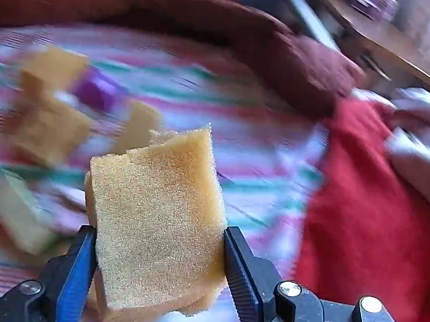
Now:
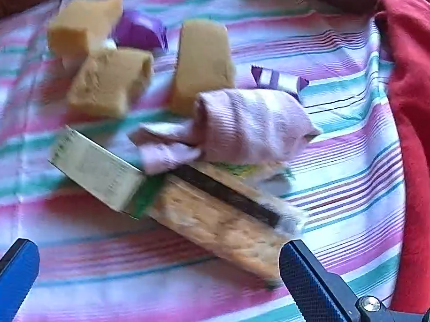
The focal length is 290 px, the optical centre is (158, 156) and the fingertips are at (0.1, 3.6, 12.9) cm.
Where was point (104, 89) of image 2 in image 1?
[45, 142]
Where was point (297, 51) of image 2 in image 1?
[231, 145]
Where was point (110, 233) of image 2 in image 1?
[22, 265]
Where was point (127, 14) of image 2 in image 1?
[88, 72]
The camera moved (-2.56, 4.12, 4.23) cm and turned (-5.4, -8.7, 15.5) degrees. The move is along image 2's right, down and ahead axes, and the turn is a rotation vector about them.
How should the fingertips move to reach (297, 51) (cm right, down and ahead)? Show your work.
In image 1: (231, 145)
Lens distortion: too large to triangulate
Depth by eye ~ 27.6 cm
Right of the camera ~ 15.3 cm
Down from the camera ~ -11.5 cm
Offset = (right, down, depth) - fingertips = (15.3, -11.5, 27.6) - (0.1, 3.6, 12.9) = (15.2, -15.1, 14.7) cm
If I closed now, would that point be between the fingertips? no
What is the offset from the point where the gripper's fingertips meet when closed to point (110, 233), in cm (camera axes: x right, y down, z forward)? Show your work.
In image 1: (22, 265)
Lens distortion: too large to triangulate
Depth by eye ~ 19.8 cm
Right of the camera ~ -3.4 cm
Down from the camera ~ 5.4 cm
Offset = (right, down, depth) - fingertips = (-3.4, 5.4, 19.8) - (0.1, 3.6, 12.9) = (-3.5, 1.8, 6.9) cm
If I closed now, would that point be between the fingertips? no
